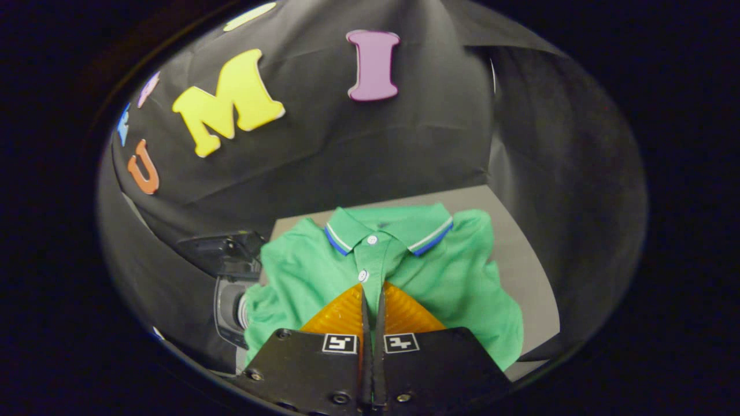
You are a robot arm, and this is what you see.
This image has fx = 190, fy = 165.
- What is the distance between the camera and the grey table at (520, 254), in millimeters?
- about 168 millimeters
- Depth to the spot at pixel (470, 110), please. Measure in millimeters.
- about 420 millimeters
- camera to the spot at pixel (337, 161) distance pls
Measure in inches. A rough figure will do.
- about 23 inches
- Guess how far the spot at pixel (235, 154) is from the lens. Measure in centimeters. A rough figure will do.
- about 46 centimeters
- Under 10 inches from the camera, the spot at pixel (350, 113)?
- no
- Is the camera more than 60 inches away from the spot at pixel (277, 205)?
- no
